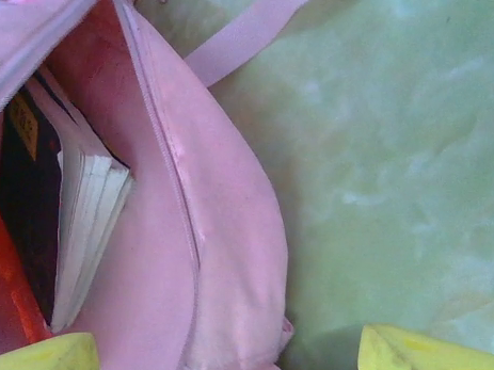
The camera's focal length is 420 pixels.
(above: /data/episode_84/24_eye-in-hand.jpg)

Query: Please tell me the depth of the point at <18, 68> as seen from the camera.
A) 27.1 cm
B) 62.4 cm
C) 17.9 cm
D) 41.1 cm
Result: C
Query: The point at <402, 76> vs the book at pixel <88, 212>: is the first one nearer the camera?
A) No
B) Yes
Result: B
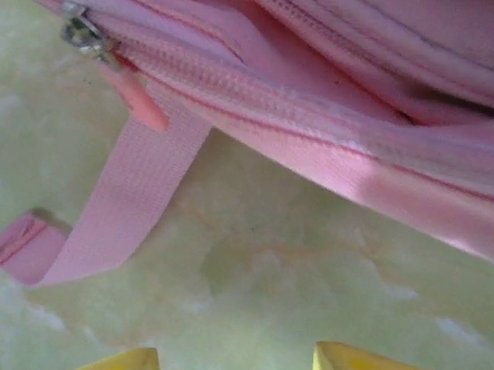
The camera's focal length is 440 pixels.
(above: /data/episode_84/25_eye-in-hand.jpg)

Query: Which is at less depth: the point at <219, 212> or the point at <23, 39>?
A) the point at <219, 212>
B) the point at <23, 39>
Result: A
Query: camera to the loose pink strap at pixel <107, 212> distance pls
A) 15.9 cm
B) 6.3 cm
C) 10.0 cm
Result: A
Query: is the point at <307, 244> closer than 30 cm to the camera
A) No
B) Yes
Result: B
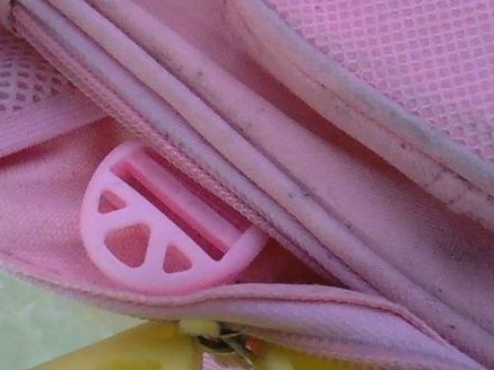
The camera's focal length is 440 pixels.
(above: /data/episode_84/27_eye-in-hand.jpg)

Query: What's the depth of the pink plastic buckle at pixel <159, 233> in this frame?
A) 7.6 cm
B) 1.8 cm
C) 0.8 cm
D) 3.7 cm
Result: A
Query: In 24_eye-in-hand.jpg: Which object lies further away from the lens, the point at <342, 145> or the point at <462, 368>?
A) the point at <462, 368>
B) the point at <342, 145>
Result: B
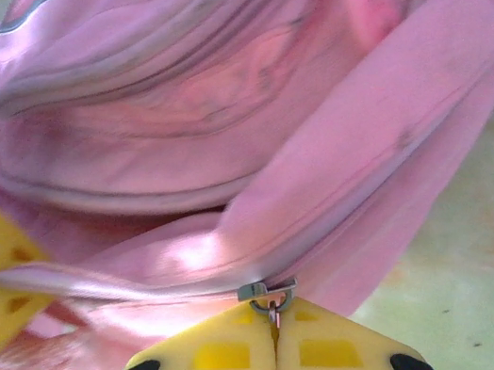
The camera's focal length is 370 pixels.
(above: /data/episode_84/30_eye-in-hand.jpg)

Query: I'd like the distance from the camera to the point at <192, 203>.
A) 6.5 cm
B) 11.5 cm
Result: B
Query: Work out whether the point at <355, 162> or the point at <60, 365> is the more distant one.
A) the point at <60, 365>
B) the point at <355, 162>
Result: A
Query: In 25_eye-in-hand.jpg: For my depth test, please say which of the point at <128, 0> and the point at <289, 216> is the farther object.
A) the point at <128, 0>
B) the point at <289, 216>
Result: B
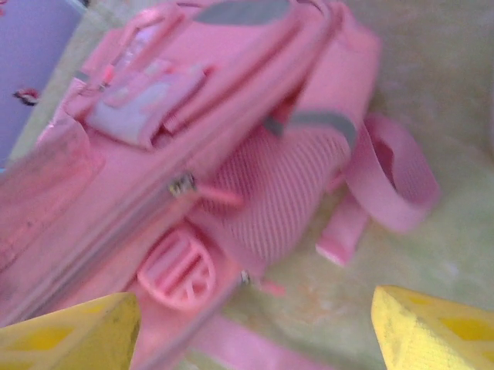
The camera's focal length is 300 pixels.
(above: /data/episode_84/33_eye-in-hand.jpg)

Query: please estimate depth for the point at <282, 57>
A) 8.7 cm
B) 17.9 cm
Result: B
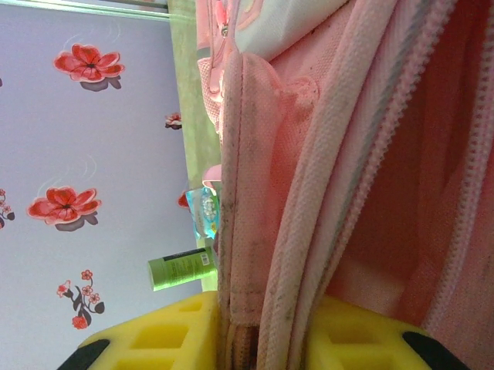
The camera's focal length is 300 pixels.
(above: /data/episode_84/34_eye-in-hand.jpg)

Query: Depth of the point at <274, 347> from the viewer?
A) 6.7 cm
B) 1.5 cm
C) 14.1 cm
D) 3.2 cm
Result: A
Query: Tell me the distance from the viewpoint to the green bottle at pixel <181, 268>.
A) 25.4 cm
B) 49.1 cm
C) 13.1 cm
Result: B
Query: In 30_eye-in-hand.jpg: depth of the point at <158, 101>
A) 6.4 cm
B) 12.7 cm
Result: B
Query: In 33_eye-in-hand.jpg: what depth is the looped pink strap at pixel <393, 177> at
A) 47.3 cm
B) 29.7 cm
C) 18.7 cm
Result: C
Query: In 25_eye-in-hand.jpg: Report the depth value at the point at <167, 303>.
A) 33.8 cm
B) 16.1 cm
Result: B
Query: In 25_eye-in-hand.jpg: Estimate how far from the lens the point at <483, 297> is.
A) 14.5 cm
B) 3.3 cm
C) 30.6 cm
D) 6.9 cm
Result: A
